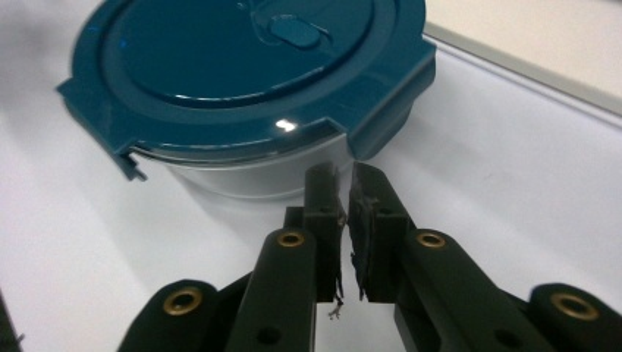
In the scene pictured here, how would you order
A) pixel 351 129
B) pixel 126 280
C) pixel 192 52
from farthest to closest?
pixel 126 280 → pixel 192 52 → pixel 351 129

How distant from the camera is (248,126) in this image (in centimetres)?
10.3

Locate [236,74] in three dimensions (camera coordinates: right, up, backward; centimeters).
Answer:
(-2.6, 3.6, -11.2)

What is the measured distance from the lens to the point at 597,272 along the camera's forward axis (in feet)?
0.424

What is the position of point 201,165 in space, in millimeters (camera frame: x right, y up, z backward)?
(-36, 4, -106)

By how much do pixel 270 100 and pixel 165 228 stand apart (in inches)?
3.74

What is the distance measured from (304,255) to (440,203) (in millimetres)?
108

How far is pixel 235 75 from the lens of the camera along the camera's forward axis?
112mm

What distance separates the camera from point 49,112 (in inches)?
8.48

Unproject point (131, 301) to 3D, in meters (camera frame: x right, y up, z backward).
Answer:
(-0.081, -0.057, -0.143)

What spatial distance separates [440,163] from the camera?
164mm

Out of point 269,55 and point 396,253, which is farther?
point 269,55

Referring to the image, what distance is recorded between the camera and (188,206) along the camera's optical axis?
166mm

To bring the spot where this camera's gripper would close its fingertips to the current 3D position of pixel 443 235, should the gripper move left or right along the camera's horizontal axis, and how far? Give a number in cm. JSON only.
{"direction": "right", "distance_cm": 2.2}

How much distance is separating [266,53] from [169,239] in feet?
0.334

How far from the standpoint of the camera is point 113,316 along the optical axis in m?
0.140

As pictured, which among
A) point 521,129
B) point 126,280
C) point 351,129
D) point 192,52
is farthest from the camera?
point 521,129

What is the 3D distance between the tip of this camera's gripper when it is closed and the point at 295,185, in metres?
0.027

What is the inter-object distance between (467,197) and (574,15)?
14.3 centimetres

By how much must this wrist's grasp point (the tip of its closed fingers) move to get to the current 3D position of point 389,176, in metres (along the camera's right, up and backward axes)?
(0.031, 0.006, -0.051)

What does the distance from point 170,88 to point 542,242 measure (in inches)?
6.45

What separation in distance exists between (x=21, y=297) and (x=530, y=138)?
10.34 inches

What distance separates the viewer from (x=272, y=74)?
0.111 m

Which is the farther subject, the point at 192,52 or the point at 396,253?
the point at 192,52

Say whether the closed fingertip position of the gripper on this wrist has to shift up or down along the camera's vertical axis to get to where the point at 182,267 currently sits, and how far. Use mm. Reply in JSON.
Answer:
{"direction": "down", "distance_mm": 37}

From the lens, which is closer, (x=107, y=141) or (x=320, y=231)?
(x=320, y=231)

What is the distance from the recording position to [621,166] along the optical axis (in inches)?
6.00
